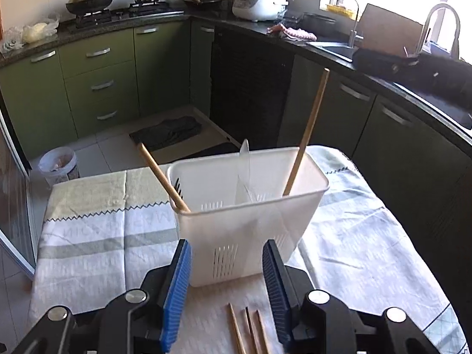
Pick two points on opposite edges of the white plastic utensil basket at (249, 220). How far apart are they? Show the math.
Real size ~ 14.0 cm
Edges: (177, 229), (328, 186)
Size in pixels = sqrt((328 - 177)**2 + (229 - 186)**2) = 157 px
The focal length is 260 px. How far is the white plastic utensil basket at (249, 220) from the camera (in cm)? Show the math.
Distance from the camera = focal length * real size / size in pixels = 260 * 14.0 / 157 = 23.2 cm
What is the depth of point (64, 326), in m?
0.06
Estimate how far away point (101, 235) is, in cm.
35.2
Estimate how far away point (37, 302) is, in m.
0.26
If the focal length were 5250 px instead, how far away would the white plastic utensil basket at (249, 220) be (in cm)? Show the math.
Distance from the camera = focal length * real size / size in pixels = 5250 * 14.0 / 157 = 468.2 cm
